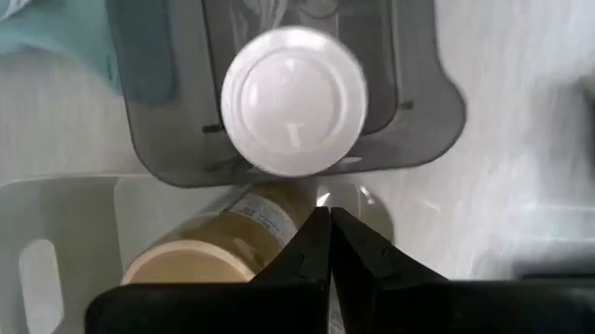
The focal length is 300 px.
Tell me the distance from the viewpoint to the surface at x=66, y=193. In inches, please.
The surface at x=66, y=193 sits about 7.8 in away.

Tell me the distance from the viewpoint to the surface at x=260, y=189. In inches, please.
The surface at x=260, y=189 sits about 6.5 in away.

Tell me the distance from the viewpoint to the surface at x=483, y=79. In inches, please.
The surface at x=483, y=79 sits about 7.4 in away.

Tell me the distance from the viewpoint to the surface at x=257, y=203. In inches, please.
The surface at x=257, y=203 sits about 5.6 in away.

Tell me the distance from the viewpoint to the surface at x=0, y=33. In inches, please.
The surface at x=0, y=33 sits about 7.2 in away.

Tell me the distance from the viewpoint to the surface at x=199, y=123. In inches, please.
The surface at x=199, y=123 sits about 8.3 in away.

